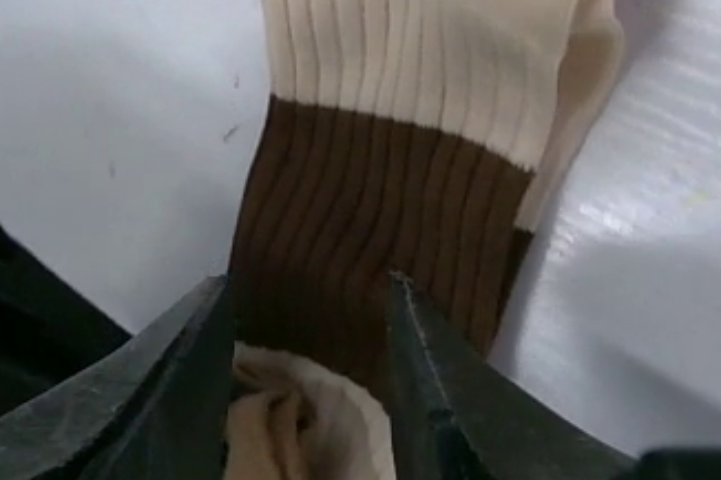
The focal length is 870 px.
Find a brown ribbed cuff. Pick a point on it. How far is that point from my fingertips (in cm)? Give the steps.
Where the fingertips would meet: at (307, 302), depth: about 14.9 cm
Brown ribbed cuff: at (357, 197), depth: about 20.4 cm
Ahead = object depth - fingertip depth = 20.4 - 14.9 = 5.5 cm
Right of the fingertips: about 1.0 cm
Down from the fingertips: about -1.8 cm
Distance = sqrt(ahead^2 + right^2 + down^2) = sqrt(5.5^2 + 1.0^2 + (-1.8)^2) = 5.9 cm
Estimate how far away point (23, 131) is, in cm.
31.9
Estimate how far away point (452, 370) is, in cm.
10.1
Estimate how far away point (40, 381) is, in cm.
19.0
